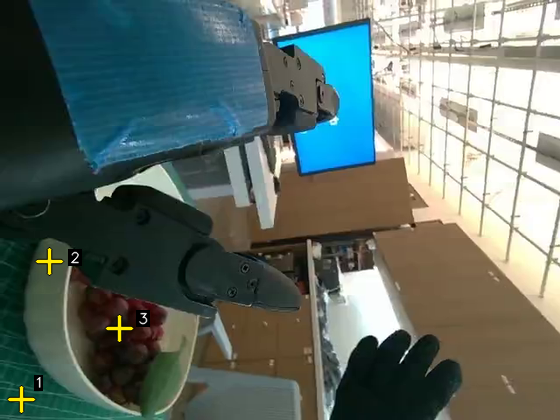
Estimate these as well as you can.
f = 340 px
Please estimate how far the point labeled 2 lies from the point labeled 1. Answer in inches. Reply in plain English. Measured in 3D, the distance from the point labeled 2 to the point labeled 1 is 3.7 inches.
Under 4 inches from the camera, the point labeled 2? no
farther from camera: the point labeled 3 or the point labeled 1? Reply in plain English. Seen from the camera, of the point labeled 3 and the point labeled 1 the further one is the point labeled 3.
